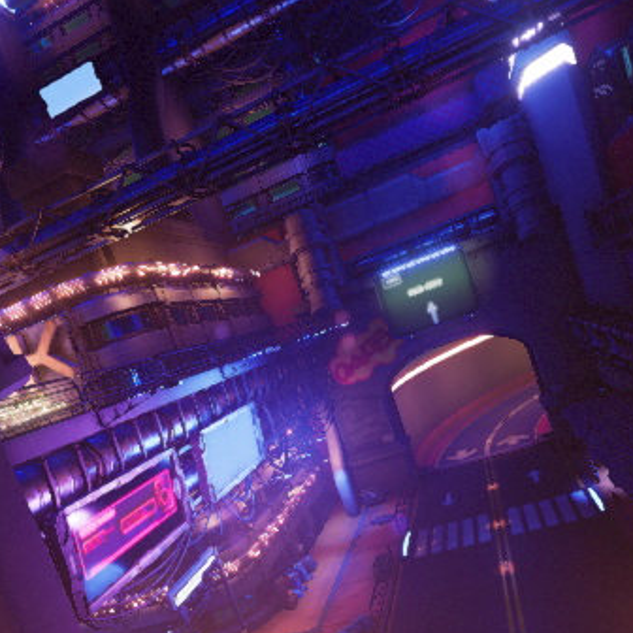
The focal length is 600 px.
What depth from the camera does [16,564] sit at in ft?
40.3

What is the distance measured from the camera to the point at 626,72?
3956 cm

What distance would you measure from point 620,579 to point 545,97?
113 feet

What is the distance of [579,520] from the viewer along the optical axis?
3522cm

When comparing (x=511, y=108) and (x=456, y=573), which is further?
(x=511, y=108)

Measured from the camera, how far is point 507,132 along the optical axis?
47.3 metres

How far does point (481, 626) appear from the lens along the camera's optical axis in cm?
2720

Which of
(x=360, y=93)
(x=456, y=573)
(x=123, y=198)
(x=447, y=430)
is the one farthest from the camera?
(x=447, y=430)

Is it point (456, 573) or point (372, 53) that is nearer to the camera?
point (456, 573)

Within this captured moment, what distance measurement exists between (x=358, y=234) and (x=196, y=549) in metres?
30.9

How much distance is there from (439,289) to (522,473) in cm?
1625

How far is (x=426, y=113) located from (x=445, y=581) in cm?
4350

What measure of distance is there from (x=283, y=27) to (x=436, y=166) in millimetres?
23329

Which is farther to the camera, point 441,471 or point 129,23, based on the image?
point 129,23

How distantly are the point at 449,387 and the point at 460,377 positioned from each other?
2950 millimetres

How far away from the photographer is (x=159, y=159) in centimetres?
5330

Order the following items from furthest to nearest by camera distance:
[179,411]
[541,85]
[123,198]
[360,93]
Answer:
[541,85] → [123,198] → [360,93] → [179,411]

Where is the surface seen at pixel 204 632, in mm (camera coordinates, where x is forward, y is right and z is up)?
(34031, -6869, -19360)

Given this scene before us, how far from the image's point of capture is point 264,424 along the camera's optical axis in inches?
1377

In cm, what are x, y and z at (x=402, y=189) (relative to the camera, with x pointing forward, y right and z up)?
(5304, 706, 1006)

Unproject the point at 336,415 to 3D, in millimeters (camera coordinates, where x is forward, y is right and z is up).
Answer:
(53549, 1737, -9198)

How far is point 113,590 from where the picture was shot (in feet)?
53.6

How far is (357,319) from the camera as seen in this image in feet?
173
